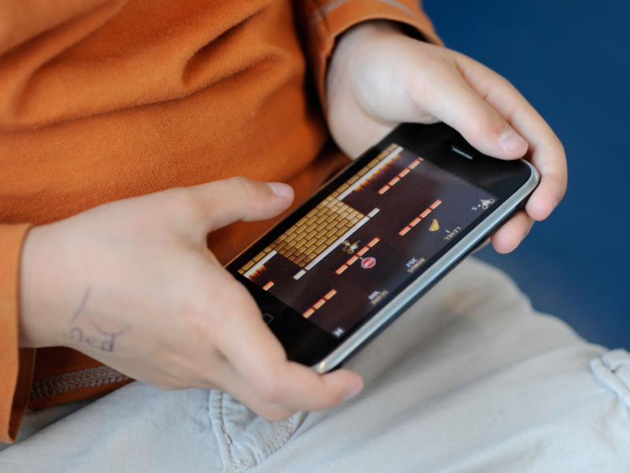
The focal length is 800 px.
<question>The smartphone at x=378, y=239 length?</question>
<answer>Around 0.110 m.</answer>
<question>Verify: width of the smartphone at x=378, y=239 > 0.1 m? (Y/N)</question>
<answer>N.</answer>
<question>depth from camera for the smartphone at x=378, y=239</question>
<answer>Around 0.290 m.</answer>
